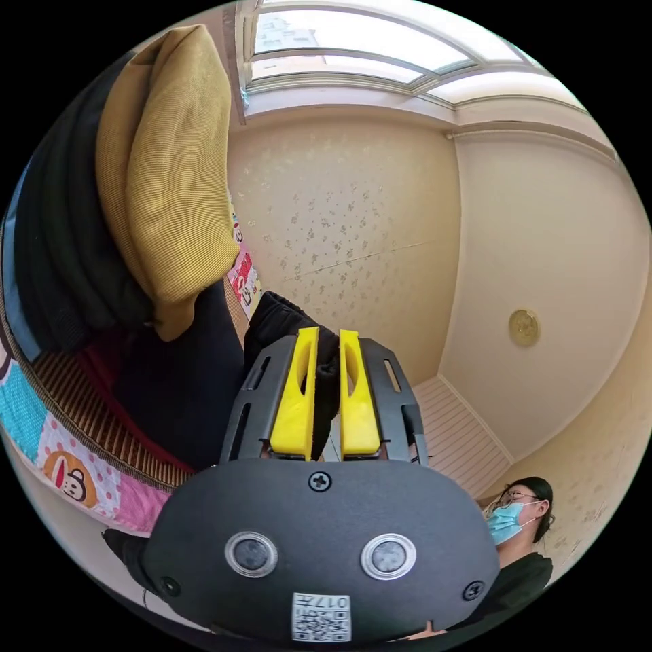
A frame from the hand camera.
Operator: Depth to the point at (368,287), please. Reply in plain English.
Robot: Roughly 2.42 metres.
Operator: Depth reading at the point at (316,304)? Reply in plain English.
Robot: I'd say 2.35 metres.
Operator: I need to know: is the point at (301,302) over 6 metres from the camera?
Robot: no
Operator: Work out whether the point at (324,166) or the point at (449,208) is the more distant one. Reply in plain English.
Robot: It's the point at (449,208).
